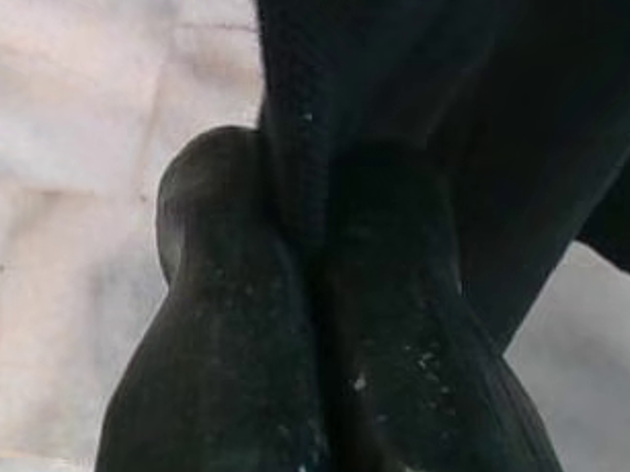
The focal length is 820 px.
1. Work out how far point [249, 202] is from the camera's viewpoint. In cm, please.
About 7 cm.
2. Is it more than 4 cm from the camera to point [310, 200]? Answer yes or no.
Yes.
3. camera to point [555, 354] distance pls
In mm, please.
About 731 mm.
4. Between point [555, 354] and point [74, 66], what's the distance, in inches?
About 20 in.
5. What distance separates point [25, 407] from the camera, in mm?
About 703 mm.
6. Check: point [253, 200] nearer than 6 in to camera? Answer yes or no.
Yes.
